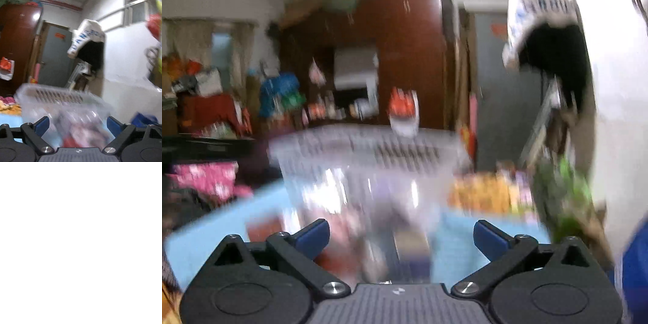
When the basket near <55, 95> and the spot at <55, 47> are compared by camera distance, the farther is the spot at <55, 47>.
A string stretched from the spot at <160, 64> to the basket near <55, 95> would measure 21in.
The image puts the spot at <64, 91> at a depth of 16in.
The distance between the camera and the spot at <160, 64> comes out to 17in.
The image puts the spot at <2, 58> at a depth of 71in.
